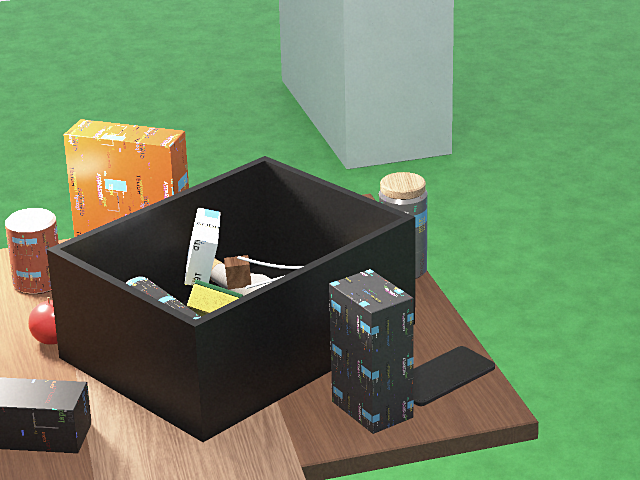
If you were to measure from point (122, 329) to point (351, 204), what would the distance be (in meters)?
0.393

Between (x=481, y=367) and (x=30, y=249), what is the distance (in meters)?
0.683

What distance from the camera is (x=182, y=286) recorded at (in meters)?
2.378

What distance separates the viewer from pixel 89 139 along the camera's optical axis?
2.427 meters

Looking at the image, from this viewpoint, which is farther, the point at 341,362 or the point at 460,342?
the point at 460,342

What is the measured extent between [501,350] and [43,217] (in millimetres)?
1874

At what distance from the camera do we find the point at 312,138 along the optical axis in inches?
205.26

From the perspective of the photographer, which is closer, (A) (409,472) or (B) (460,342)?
(B) (460,342)

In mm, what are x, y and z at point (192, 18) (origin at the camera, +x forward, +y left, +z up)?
(6234, 484, 842)

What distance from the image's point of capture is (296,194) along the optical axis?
94.19 inches

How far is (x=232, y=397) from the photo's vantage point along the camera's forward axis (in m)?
2.088

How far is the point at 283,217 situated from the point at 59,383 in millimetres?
494

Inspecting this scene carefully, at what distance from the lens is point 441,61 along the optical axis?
16.148 ft

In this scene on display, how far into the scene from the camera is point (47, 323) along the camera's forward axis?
7.421ft

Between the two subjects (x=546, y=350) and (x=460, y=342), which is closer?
(x=460, y=342)

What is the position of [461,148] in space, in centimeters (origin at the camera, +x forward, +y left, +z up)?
(511.7, -44.1, 28.5)

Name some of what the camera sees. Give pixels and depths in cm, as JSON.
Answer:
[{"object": "cube", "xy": [237, 272], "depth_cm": 225.7}, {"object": "box", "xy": [372, 350], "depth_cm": 202.5}]

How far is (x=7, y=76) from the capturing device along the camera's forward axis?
5.753 metres
